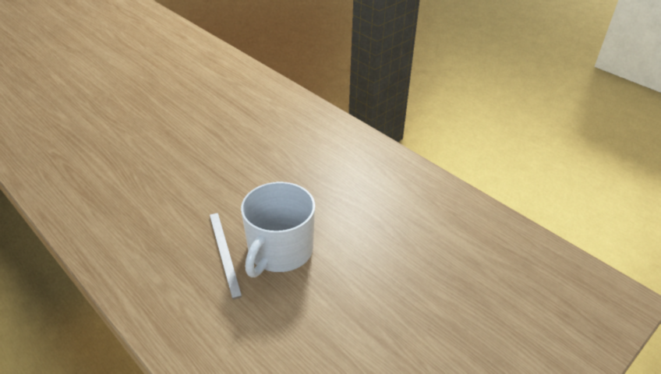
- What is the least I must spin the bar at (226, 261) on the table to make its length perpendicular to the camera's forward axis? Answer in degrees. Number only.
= 71
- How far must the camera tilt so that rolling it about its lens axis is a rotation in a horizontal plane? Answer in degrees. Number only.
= 49
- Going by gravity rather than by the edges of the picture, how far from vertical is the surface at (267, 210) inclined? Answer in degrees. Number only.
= 2
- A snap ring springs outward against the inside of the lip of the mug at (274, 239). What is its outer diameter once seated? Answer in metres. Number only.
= 0.085
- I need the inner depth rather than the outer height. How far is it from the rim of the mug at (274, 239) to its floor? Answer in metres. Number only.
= 0.071
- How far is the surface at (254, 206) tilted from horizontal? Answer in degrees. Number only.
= 88
